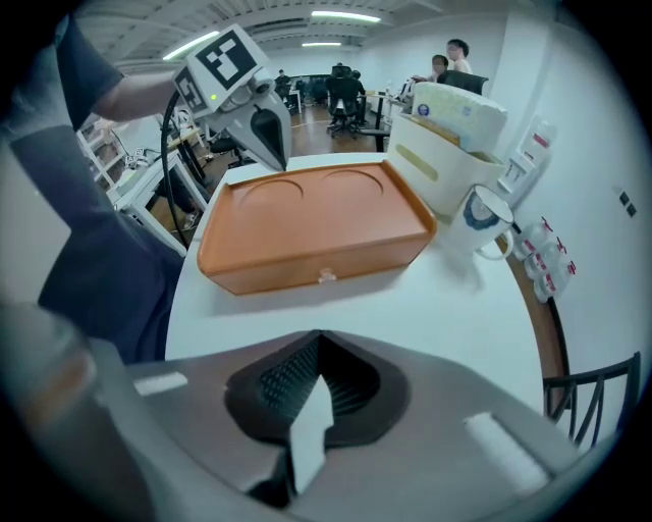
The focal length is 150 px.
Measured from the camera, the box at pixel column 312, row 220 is 14.4 cm away.
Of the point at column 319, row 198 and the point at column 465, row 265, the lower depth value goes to the point at column 319, row 198.
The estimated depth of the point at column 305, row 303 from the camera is 16.7 cm.
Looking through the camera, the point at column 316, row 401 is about 11.6 cm away.
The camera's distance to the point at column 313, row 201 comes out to 15.7 cm.
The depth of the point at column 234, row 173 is 30.8 cm.
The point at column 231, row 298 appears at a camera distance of 16.8 cm.
